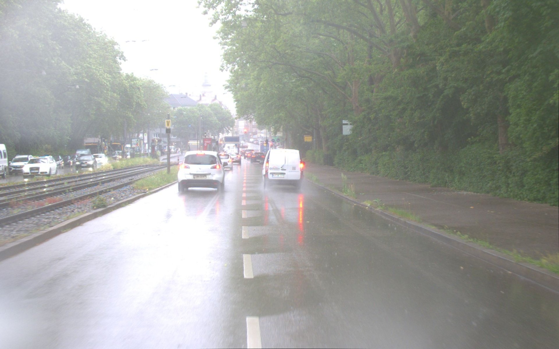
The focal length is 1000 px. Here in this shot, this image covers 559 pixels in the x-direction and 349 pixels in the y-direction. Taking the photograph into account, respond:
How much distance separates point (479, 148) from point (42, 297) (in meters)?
27.8

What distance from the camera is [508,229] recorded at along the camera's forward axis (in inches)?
758

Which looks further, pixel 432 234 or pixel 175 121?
pixel 175 121

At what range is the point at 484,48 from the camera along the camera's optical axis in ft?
95.4

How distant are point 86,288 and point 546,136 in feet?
56.9

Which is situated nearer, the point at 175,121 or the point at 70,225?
the point at 70,225

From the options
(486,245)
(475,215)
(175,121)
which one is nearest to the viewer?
(486,245)

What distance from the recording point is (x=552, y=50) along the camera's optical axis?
2287 cm

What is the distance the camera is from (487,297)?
1115 cm

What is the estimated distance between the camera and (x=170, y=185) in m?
43.6

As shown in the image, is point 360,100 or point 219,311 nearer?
point 219,311

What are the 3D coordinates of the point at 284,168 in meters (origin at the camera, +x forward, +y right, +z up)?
(42.78, 0.31, 0.11)

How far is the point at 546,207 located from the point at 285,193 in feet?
44.2

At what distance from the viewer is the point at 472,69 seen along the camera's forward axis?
33.6 metres

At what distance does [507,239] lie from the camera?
54.8ft

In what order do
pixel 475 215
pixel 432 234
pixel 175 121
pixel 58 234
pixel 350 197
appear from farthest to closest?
pixel 175 121 → pixel 350 197 → pixel 475 215 → pixel 432 234 → pixel 58 234

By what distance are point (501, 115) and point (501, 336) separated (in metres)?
26.5

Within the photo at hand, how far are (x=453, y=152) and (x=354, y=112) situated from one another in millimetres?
37304

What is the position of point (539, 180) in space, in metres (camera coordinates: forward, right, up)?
(26.59, 6.98, -0.25)

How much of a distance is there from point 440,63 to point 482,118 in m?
2.93

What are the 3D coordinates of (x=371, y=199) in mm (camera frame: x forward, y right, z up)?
(32853, 3074, -951)

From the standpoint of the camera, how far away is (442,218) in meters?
22.6

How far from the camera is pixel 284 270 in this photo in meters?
13.5
